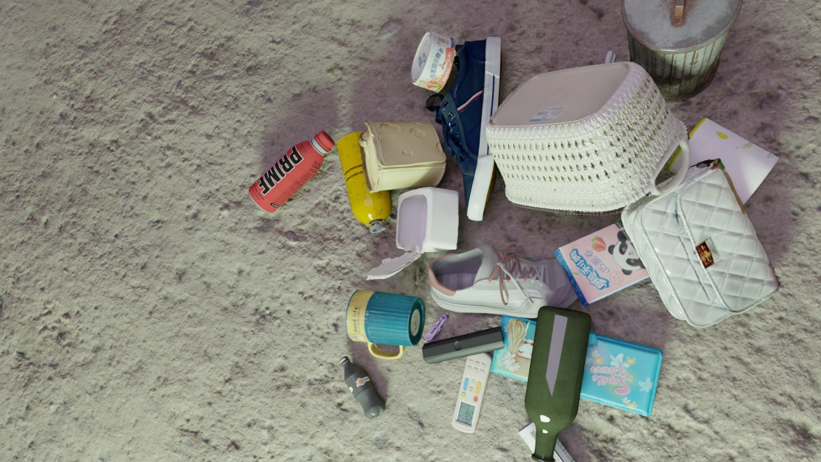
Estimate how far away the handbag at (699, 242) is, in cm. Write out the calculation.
Edges: (688, 168), (760, 303)
Real size across the line of sight ≈ 19.6 cm
Apparent size = √((760 − 688)² + (303 − 168)²) = 153 px
Focal length ≈ 590 px
Depth = focal length × real size ÷ apparent size = 590 × 19.6 ÷ 153 = 75.6 cm
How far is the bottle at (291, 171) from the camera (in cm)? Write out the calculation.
Edges: (256, 204), (330, 136)
Real size across the line of sight ≈ 18.0 cm
Apparent size = √((330 − 256)² + (204 − 136)²) = 100 px
Depth = focal length × real size ÷ apparent size = 590 × 18.0 ÷ 100 = 106.2 cm
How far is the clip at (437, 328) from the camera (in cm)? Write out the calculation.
Edges: (448, 315), (425, 341)
Real size across the line of sight ≈ 5.4 cm
Apparent size = √((448 − 425)² + (341 − 315)²) = 35 px
Depth = focal length × real size ÷ apparent size = 590 × 5.4 ÷ 35 = 91.0 cm
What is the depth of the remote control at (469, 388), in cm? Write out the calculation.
Edges: (481, 353), (463, 432)
Real size across the line of sight ≈ 12.5 cm
Apparent size = √((481 − 463)² + (432 − 353)²) = 81 px
Depth = focal length × real size ÷ apparent size = 590 × 12.5 ÷ 81 = 91.0 cm
